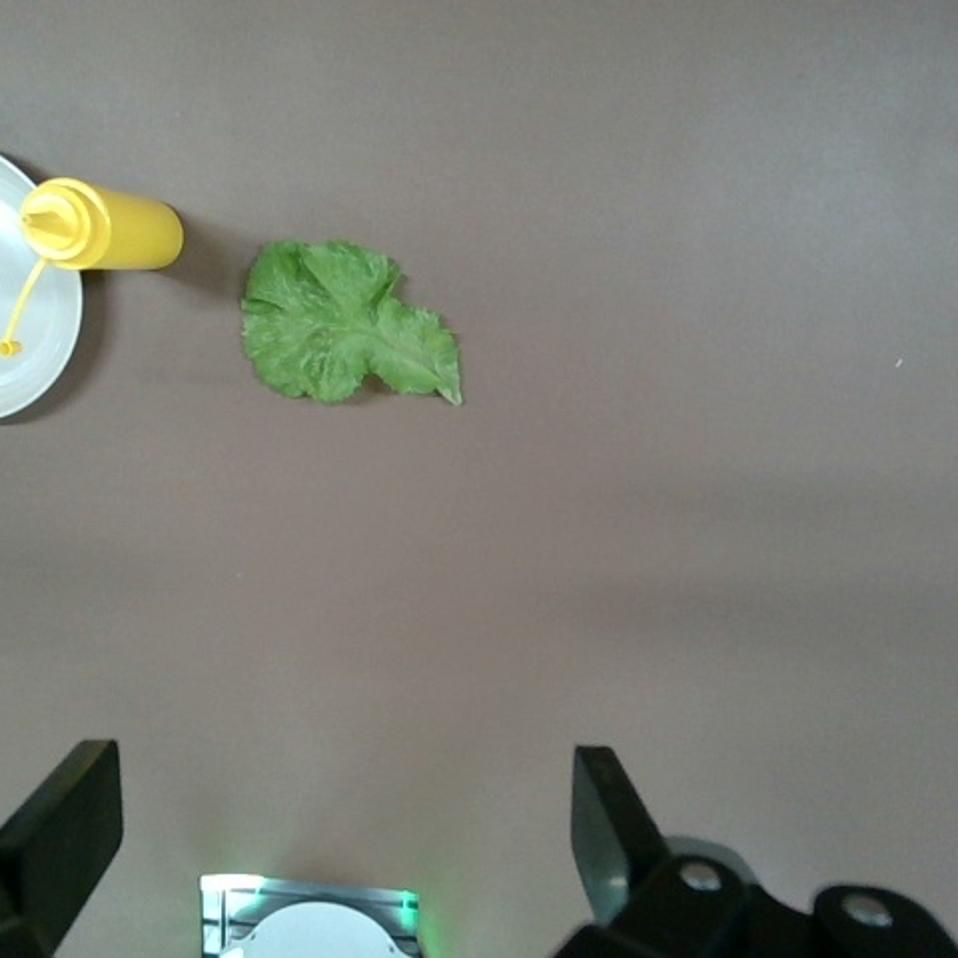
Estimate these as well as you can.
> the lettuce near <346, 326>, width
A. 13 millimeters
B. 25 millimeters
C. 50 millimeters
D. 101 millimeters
D
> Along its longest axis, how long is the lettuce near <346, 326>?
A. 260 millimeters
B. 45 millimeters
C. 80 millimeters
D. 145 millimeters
D
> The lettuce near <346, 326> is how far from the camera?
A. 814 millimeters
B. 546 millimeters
B
